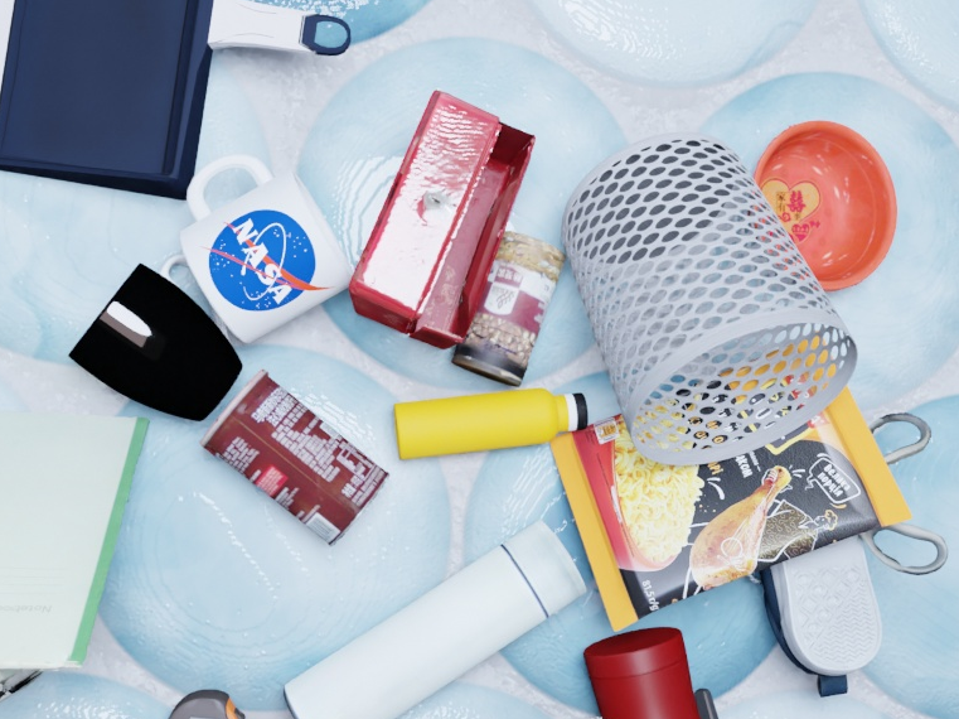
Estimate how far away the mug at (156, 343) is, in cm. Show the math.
Endpoints: (102, 307), (224, 397)
True span ≈ 10.8 cm
Apparent span = √((224 - 102)² + (397 - 307)²) = 152 px
Focal length ≈ 1160 px
Depth = focal length × true span / apparent span = 1160 × 10.8 / 152 = 82.4 cm
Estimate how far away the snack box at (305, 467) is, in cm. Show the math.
Endpoints: (229, 405), (359, 513)
True span ≈ 12.2 cm
Apparent span = √((359 - 229)² + (513 - 405)²) = 169 px
Depth = focal length × true span / apparent span = 1160 × 12.2 / 169 = 83.7 cm
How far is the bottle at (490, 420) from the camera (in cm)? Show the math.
Endpoints: (395, 432), (588, 410)
True span ≈ 14.6 cm
Apparent span = √((588 - 395)² + (432 - 410)²) = 194 px
Depth = focal length × true span / apparent span = 1160 × 14.6 / 194 = 87.3 cm
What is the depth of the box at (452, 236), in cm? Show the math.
Endpoints: (494, 115), (399, 332)
True span ≈ 16.9 cm
Apparent span = √((494 - 399)² + (332 - 115)²) = 237 px
Depth = focal length × true span / apparent span = 1160 × 16.9 / 237 = 82.7 cm
